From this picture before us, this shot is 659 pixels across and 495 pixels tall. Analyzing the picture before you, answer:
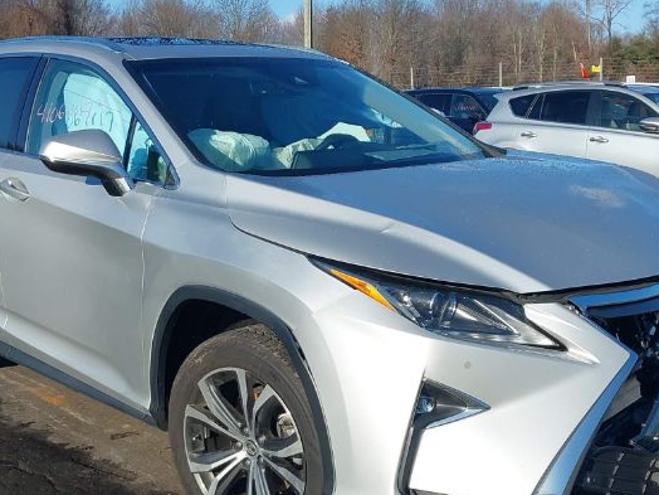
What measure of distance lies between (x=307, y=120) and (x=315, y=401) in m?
1.54

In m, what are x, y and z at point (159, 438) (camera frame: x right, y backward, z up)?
(-0.83, -4.74, -0.93)

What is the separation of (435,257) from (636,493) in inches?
37.1

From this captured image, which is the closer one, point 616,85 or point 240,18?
point 616,85

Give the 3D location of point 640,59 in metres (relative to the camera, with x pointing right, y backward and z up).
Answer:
(16.10, -51.92, 9.67)

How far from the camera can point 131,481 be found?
13.8 ft

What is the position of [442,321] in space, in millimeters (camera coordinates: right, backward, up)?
(327, -2862, -216)

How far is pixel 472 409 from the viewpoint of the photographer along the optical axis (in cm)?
280

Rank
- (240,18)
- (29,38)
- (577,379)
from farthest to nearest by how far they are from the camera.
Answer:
(240,18), (29,38), (577,379)

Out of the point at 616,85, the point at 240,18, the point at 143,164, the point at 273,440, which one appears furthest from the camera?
the point at 240,18

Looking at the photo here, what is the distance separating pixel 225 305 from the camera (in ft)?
10.9

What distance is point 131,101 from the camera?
3978 mm

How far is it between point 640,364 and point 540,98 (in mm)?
10751

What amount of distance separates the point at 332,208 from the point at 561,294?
79cm

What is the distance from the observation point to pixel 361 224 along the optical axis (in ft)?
10.1

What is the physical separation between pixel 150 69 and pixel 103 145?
58 cm

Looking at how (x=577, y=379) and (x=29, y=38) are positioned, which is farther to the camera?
(x=29, y=38)

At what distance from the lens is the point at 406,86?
46.7 m

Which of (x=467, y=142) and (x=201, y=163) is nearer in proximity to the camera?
(x=201, y=163)

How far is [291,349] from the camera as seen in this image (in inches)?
121

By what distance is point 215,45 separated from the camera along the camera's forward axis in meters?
4.56

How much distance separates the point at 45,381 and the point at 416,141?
2.74 m

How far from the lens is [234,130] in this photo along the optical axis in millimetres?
3950
